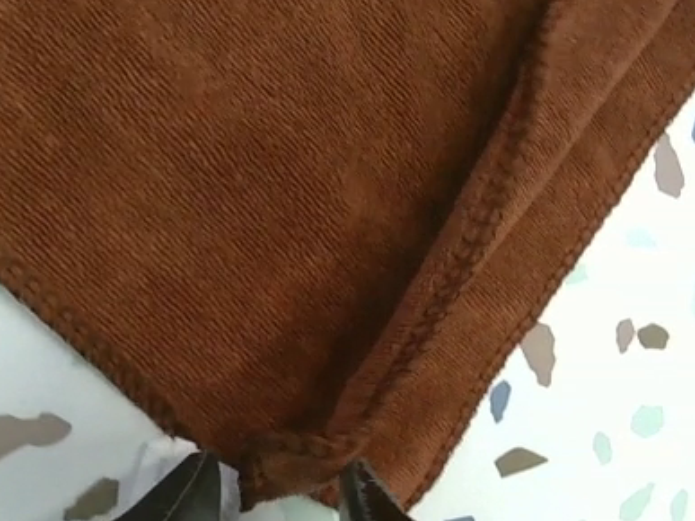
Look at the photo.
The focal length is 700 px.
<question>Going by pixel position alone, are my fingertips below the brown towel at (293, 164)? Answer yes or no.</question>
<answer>Yes.</answer>
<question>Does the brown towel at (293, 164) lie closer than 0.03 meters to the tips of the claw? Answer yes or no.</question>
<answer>No.</answer>
